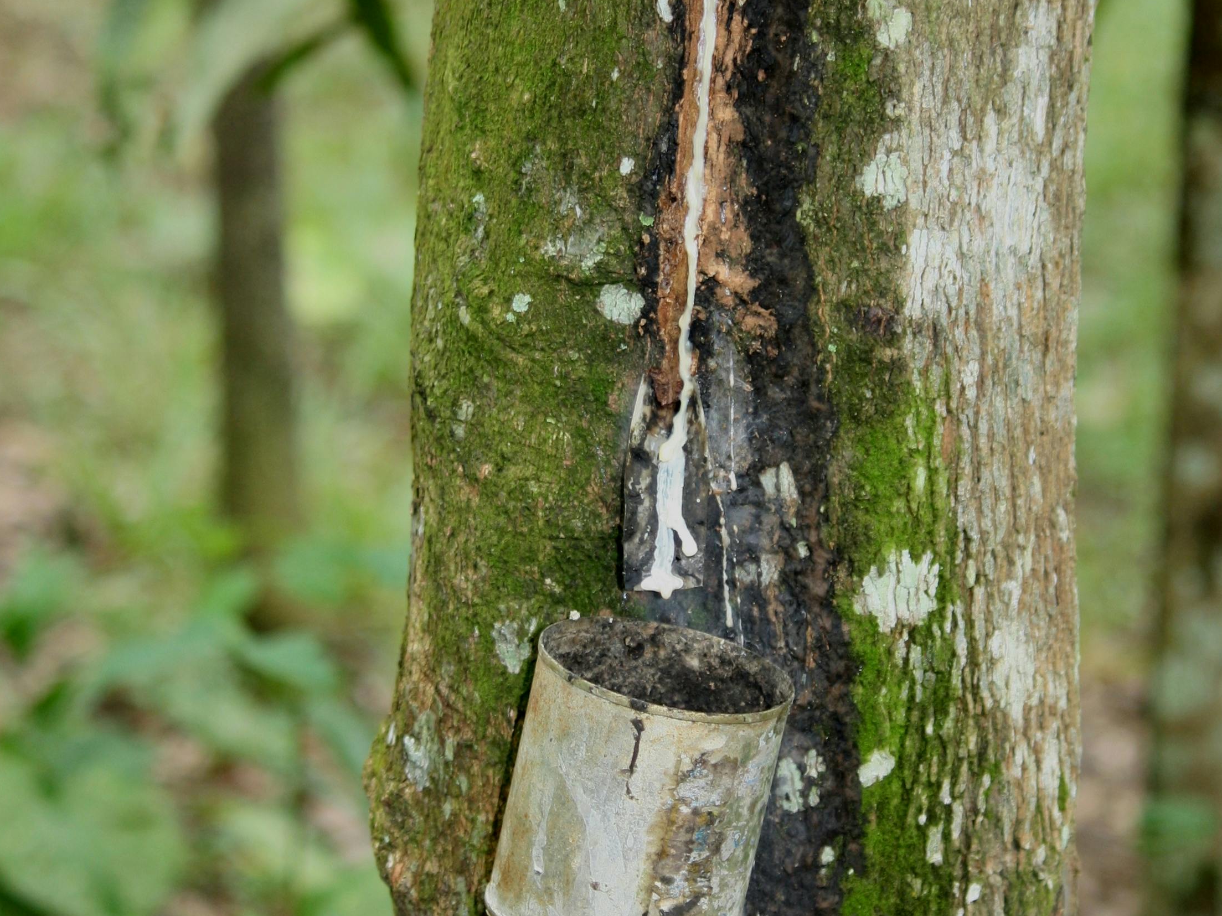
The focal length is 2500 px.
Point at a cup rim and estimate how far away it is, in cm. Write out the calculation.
Position in the image: (677, 707)
Edges: (539, 643), (791, 701)
Span in pixels = sqrt((791 - 539)^2 + (701 - 643)^2) = 259 px
Physical span: about 7.8 cm
Depth = focal length * physical span / span in pixels = 2500 * 7.8 / 259 = 75.3 cm
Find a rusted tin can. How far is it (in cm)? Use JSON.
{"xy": [636, 796], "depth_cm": 75.9}
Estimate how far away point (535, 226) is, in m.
0.797
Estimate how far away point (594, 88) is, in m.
0.787
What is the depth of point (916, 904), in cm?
80.9
